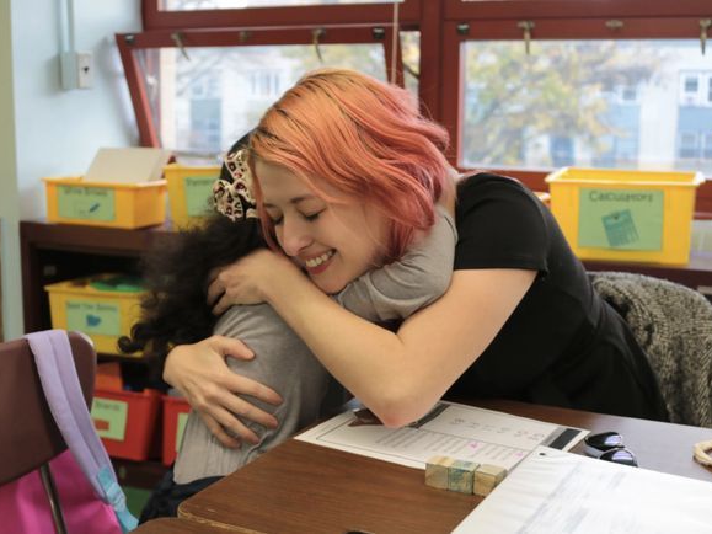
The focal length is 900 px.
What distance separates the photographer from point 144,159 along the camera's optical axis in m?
2.55

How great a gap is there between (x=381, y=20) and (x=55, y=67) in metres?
0.97

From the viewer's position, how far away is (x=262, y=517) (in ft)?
2.90

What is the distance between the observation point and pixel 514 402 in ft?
4.14

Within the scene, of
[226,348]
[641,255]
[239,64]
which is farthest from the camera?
[239,64]

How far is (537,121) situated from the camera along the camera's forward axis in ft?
8.30

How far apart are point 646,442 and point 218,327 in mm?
610

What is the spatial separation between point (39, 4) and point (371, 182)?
1.83 meters

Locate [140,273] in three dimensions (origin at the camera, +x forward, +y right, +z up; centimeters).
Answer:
(258, -61, -2)

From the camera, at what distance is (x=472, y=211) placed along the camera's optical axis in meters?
1.26

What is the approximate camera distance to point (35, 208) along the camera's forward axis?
8.55ft

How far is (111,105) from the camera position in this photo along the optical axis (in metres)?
2.89

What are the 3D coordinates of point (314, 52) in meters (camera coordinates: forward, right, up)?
(2.77, -0.13, 0.66)

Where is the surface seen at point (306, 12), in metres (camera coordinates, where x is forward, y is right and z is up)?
(2.73, -0.15, 0.77)

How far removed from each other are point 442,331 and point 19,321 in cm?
184

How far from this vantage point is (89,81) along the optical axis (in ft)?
8.91

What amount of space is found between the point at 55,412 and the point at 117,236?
43.0 inches

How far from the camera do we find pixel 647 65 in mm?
2402

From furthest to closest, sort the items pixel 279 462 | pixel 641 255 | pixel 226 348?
pixel 641 255
pixel 226 348
pixel 279 462

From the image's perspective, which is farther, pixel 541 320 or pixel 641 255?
pixel 641 255

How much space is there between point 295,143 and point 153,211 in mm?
1438

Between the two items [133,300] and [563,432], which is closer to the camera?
[563,432]

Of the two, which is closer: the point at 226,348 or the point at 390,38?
the point at 226,348
